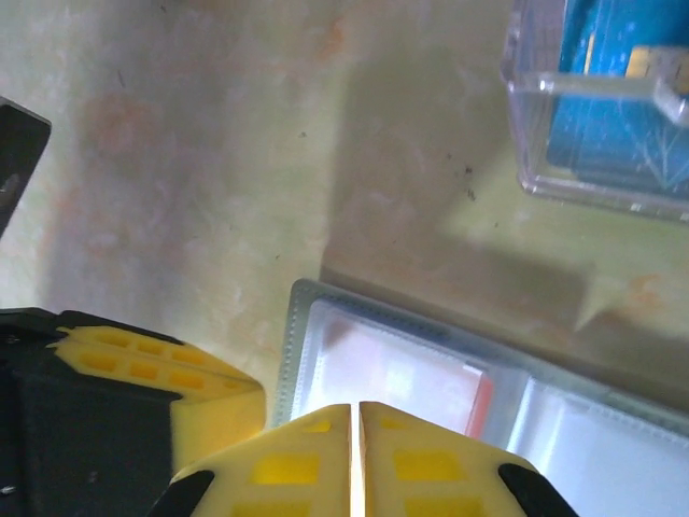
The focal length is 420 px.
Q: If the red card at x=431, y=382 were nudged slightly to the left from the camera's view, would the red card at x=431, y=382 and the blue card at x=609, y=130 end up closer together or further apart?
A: further apart
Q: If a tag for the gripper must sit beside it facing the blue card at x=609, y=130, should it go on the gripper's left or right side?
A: right
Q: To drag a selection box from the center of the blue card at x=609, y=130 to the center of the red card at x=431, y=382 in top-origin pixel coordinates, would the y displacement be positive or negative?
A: positive
